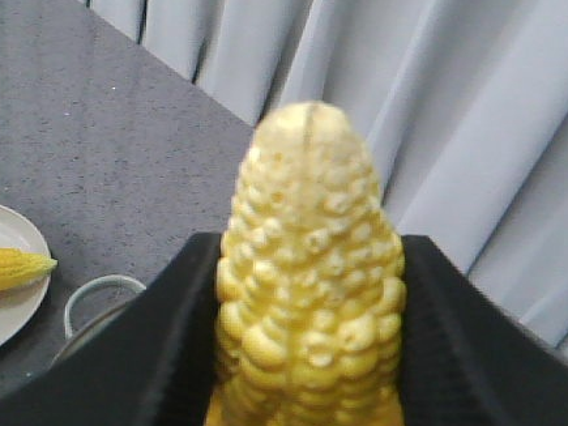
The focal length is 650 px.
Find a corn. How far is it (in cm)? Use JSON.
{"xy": [311, 292], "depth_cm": 9.8}
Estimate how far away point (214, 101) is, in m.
0.917
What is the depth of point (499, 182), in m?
0.678
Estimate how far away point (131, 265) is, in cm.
67.7
